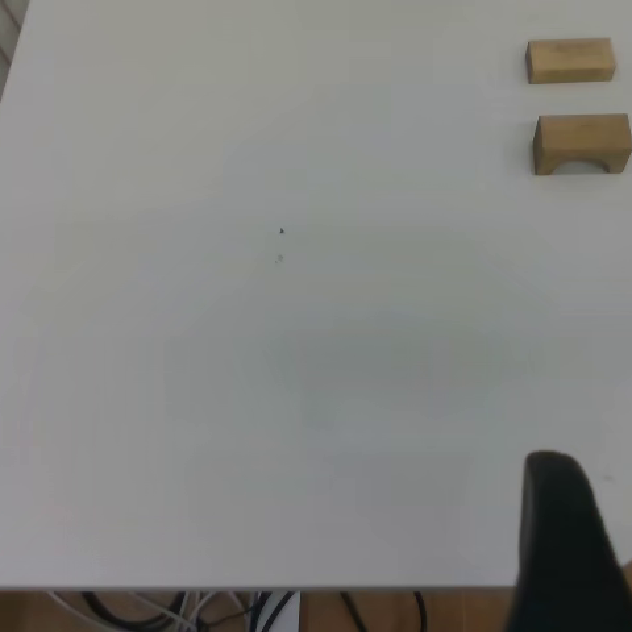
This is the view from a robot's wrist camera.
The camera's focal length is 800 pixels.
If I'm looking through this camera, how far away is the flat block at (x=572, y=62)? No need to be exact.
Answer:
59 centimeters.
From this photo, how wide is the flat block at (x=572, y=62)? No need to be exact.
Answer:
3 centimeters.
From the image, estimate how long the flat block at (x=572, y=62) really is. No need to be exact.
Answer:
6 centimeters.
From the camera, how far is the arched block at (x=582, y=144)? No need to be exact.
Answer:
54 centimeters.
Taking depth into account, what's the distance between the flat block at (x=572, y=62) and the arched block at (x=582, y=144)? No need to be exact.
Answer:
8 centimeters.
